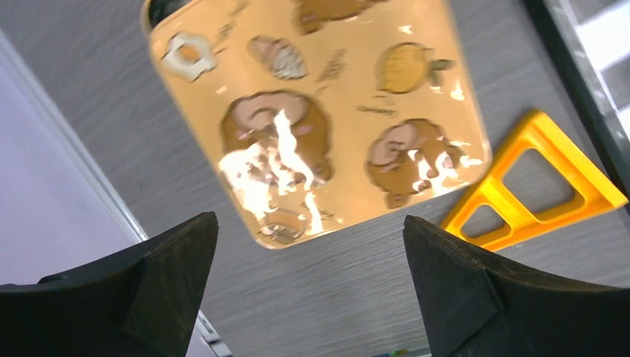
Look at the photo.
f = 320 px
Q1. is the spot at pixel (x=359, y=323) more distant from the lens than the spot at pixel (x=235, y=116)
True or false?
A1. true

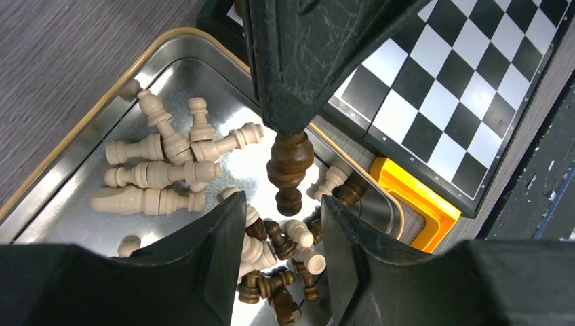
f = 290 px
Q2. is the spot at pixel (x=317, y=70) more distant from the lens than the spot at pixel (x=48, y=202)
True or false?
A2. false

